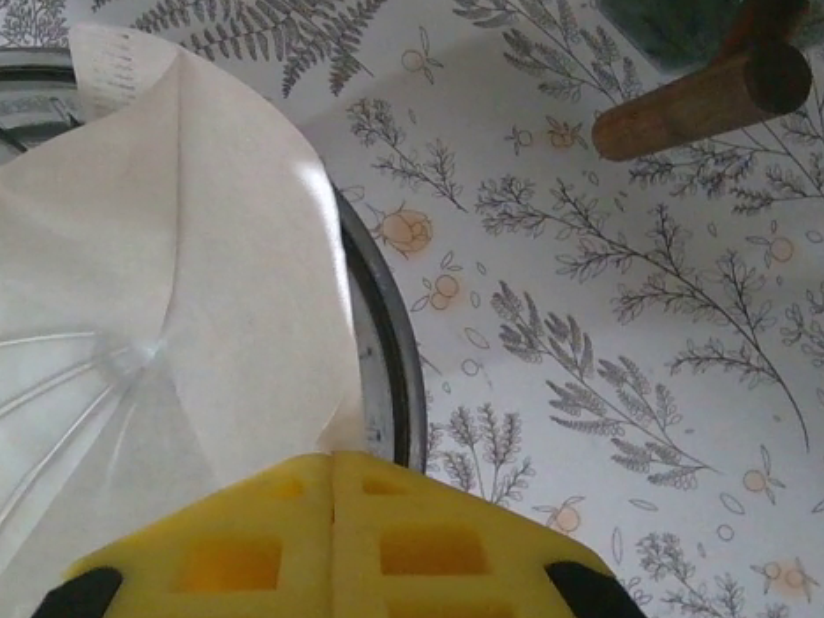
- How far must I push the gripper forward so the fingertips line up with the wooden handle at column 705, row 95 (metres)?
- About 0.114 m.
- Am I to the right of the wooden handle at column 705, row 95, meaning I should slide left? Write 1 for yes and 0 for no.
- 0
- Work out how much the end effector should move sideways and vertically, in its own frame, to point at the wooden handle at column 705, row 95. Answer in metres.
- Right by 0.104 m / up by 0.025 m.
